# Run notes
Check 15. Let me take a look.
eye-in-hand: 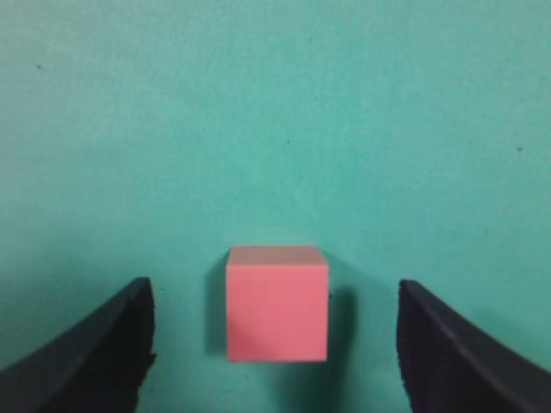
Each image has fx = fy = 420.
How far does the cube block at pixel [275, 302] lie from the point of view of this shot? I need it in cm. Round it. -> 14 cm
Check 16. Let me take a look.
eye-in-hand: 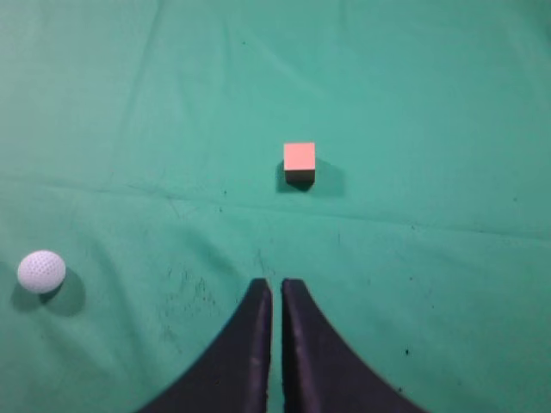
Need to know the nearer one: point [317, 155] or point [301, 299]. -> point [301, 299]
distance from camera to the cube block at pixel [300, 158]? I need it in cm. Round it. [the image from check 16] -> 42 cm
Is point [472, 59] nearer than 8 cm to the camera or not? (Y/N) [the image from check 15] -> N
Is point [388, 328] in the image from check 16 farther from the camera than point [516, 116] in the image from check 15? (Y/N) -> Y
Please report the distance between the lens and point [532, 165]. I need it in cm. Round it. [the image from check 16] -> 44 cm
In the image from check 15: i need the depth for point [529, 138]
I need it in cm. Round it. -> 17 cm
